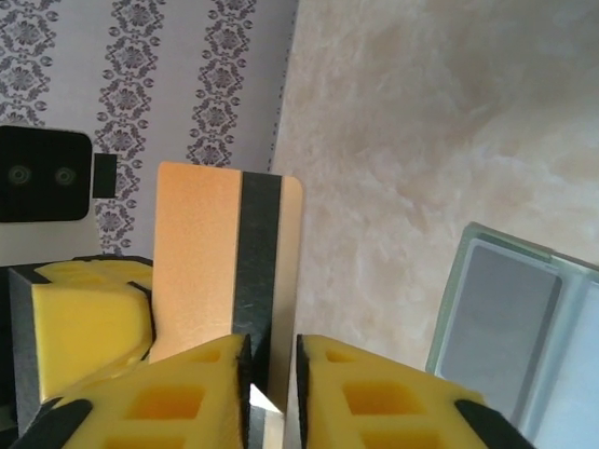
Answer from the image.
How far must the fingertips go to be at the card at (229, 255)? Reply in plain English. It's 1 inch.
